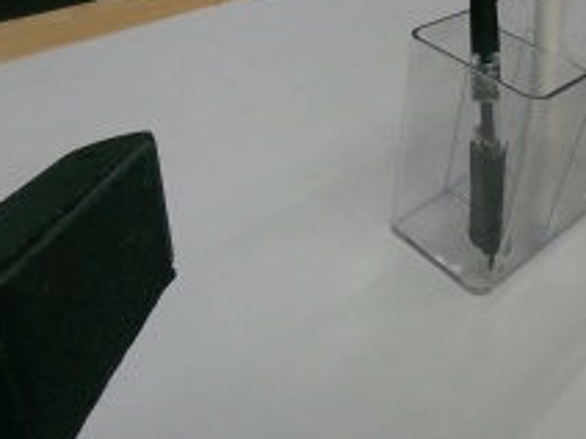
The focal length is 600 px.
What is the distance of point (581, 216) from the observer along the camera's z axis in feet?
0.939

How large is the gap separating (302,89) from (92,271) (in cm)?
31.6

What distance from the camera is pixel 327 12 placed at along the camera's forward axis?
467 mm

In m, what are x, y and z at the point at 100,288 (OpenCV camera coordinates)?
(-0.025, 0.009, 0.084)

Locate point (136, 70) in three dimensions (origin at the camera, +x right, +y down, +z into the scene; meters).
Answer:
(-0.099, -0.097, 0.403)

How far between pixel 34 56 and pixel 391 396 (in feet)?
1.077

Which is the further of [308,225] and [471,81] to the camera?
[308,225]

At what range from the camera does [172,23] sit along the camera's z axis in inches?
17.77

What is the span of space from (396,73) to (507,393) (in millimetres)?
242

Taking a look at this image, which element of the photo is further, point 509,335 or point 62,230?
point 509,335

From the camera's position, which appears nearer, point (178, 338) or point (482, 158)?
point (482, 158)

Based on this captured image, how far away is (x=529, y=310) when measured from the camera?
0.250 m

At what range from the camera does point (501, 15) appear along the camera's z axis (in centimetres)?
25.1

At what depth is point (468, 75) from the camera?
203mm

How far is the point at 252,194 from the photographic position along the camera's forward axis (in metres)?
0.311

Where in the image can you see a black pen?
(479, 62)

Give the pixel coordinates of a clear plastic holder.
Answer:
[529, 161]

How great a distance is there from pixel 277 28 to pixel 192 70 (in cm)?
8.2

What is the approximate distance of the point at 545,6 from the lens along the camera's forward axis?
0.251 meters
